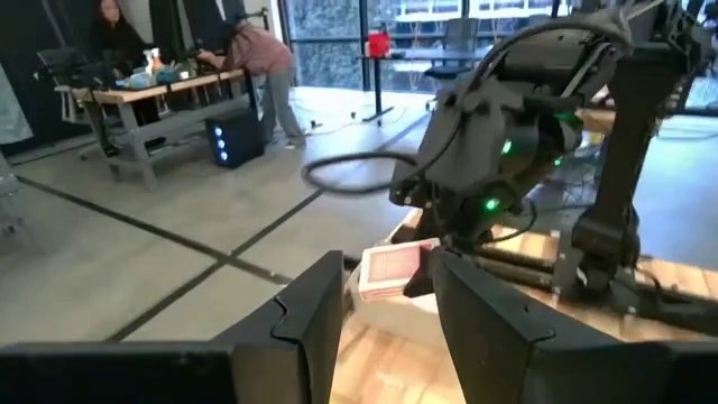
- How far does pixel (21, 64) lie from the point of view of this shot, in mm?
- Looks like 3750 millimetres.
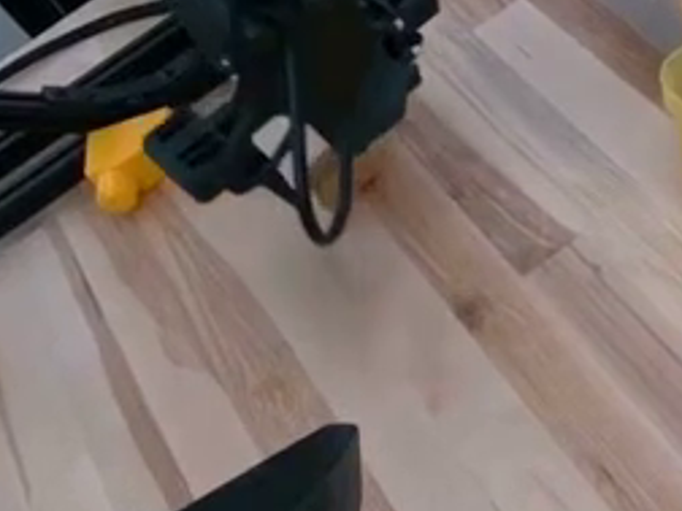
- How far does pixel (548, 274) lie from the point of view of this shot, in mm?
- Looks like 488 millimetres.
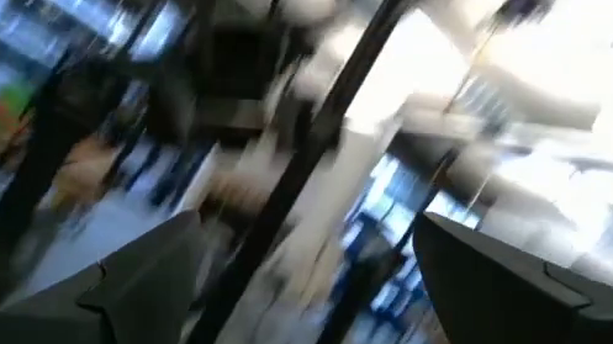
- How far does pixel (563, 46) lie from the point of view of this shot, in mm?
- Looks like 2781 millimetres.
